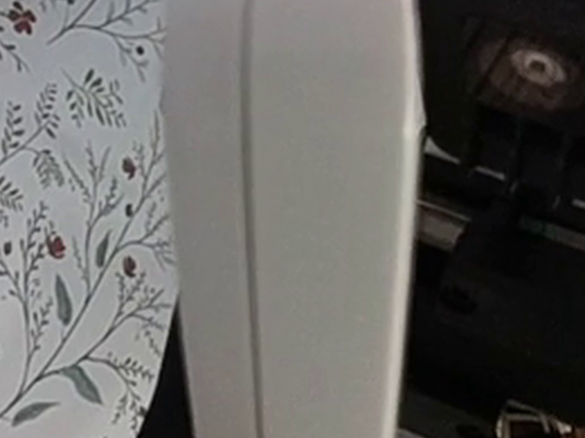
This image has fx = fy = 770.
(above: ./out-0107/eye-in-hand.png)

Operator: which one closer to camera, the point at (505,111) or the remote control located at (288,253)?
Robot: the remote control located at (288,253)
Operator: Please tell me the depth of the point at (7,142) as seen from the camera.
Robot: 0.342 m
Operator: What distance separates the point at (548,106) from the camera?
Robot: 0.102 m
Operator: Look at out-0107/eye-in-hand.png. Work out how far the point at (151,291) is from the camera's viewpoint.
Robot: 0.422 m
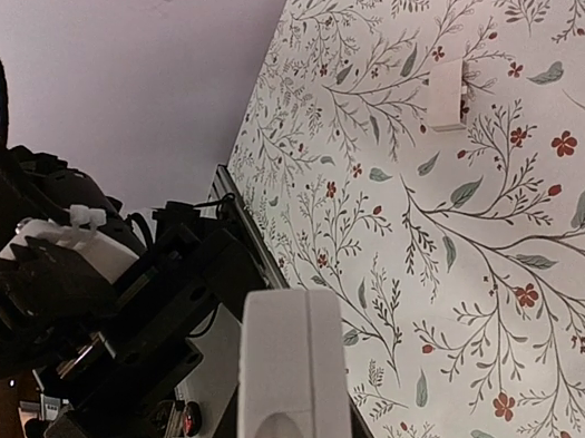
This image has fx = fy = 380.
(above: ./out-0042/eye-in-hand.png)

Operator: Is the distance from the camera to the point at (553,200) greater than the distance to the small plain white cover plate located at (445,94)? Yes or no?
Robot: no
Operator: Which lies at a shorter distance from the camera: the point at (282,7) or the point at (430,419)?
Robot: the point at (430,419)
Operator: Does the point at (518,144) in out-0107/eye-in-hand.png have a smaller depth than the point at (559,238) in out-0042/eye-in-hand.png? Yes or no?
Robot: yes
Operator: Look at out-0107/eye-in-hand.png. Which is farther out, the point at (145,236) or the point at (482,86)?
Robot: the point at (145,236)
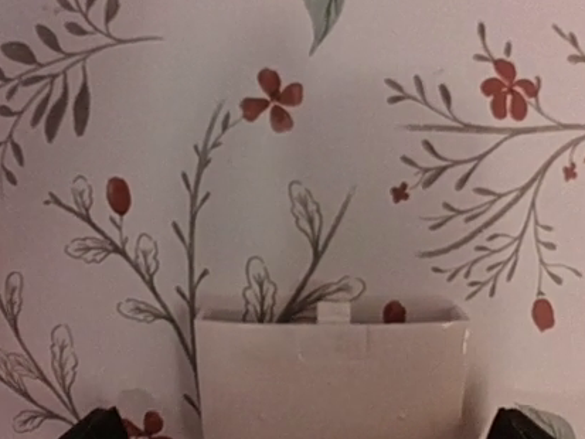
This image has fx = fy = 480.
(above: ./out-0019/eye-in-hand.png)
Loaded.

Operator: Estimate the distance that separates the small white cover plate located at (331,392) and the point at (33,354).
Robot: 0.073 m
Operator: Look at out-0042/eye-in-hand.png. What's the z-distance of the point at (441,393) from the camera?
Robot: 0.247 m
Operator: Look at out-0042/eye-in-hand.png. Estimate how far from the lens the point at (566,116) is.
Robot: 0.188 m
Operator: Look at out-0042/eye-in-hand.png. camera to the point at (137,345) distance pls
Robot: 0.142 m
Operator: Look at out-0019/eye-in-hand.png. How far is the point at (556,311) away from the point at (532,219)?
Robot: 0.023 m
